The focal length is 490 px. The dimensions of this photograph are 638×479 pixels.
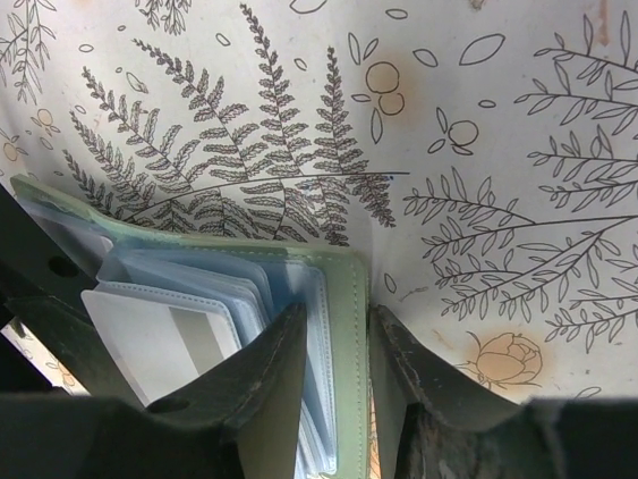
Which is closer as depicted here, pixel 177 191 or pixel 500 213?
pixel 500 213

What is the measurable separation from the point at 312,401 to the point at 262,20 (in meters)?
0.12

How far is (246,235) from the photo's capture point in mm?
165

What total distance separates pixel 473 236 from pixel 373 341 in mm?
41

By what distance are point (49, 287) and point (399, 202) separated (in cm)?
11.8

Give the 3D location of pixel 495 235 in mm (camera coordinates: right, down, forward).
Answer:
(45, -1, 123)

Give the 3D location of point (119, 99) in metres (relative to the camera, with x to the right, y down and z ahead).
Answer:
(-0.067, -0.047, 0.169)

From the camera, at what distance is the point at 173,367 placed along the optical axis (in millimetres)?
174

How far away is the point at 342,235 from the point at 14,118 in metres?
0.15

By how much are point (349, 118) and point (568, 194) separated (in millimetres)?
57

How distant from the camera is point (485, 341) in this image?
135 mm

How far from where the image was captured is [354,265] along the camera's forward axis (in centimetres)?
14.4

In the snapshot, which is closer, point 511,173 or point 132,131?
point 511,173

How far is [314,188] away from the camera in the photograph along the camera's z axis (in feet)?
0.47

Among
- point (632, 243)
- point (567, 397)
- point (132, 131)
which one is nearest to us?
point (632, 243)

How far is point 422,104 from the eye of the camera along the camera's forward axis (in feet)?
0.39

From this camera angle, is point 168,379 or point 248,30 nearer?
point 248,30

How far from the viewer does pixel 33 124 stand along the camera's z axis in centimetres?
19.7

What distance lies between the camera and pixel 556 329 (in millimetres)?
124

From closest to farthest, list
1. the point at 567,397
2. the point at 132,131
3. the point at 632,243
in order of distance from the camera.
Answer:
the point at 632,243, the point at 567,397, the point at 132,131

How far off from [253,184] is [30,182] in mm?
104

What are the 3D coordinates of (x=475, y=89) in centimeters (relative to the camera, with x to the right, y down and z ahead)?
(3.6, -3.5, 11.2)

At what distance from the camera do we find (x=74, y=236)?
187mm
